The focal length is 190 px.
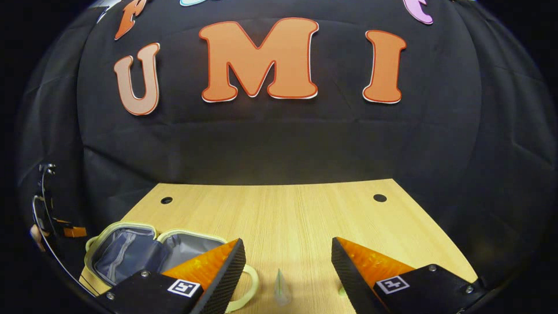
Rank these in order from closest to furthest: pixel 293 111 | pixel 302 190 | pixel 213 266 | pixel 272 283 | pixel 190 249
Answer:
pixel 213 266 < pixel 272 283 < pixel 190 249 < pixel 293 111 < pixel 302 190

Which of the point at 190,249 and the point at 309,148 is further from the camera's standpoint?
the point at 309,148

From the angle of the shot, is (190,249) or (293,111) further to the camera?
(293,111)

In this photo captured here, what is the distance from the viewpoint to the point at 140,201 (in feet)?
2.079

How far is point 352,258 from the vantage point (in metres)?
0.103

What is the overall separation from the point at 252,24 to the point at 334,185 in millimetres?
727

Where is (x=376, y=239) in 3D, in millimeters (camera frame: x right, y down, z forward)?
(273, 260, 423)

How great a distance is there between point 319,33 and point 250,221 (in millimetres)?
695

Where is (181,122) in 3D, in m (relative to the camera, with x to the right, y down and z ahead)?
(-0.350, -0.141, 0.597)

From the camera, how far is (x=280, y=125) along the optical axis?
610 mm

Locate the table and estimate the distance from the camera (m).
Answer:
(282, 213), 0.579 m

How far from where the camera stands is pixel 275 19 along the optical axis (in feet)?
1.351

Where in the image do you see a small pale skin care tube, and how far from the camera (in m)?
[280, 292], 0.300 m

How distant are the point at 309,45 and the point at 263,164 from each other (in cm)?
49.5

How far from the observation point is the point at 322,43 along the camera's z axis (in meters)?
0.456

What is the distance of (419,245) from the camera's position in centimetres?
35.8

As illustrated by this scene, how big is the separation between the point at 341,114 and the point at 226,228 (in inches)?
21.84

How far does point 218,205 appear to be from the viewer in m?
0.632

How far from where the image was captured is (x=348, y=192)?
667mm
